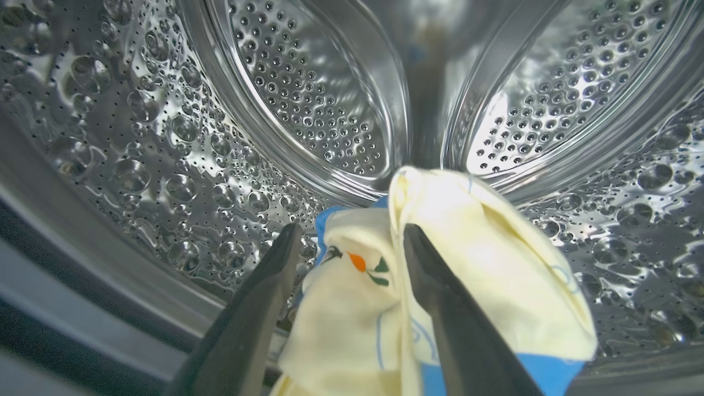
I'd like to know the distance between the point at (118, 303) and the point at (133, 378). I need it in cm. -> 3.6 centimeters
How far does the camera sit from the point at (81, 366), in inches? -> 3.8 inches
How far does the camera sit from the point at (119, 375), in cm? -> 10.6 centimeters
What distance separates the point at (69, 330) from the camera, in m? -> 0.101 meters
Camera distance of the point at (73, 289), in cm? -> 11.3 centimeters
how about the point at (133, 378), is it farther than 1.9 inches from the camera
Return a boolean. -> true
